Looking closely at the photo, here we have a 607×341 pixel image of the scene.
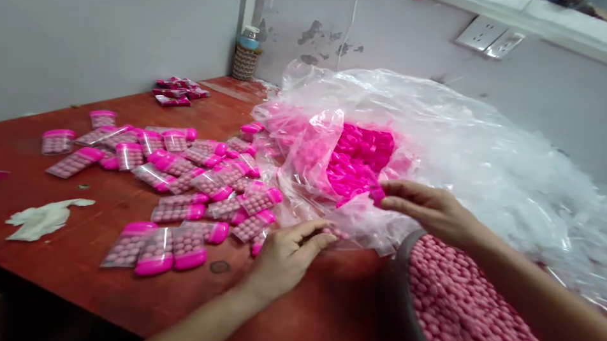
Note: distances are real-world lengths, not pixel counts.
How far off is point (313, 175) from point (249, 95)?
0.539m

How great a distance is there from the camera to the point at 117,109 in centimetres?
47.4

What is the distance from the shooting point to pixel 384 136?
570 millimetres

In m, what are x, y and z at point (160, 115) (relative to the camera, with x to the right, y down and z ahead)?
(-0.375, -0.193, 0.504)

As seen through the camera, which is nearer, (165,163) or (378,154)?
(165,163)

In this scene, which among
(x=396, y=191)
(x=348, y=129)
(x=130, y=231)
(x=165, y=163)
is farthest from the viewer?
(x=348, y=129)

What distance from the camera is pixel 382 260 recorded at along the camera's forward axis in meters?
0.394

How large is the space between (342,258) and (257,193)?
21.6 centimetres

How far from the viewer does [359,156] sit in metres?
0.570

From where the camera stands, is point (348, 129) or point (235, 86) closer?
point (348, 129)

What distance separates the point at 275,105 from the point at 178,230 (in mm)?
427

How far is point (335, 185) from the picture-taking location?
43.2 cm

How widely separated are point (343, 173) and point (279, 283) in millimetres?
329

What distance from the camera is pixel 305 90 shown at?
546mm

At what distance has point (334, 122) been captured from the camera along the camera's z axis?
0.420 meters

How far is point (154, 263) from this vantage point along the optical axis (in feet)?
0.919

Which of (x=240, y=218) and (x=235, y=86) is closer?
(x=240, y=218)

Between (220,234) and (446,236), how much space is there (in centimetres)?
30.4

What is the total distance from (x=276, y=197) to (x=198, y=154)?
20.5 centimetres

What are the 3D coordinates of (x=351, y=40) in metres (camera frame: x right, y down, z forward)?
(0.167, -0.596, 0.621)

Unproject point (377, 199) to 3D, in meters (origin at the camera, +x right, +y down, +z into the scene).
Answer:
(0.095, 0.048, 0.261)

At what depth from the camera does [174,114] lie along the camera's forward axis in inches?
20.51

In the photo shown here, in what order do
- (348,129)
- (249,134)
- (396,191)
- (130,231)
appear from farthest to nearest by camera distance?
(348,129)
(249,134)
(130,231)
(396,191)
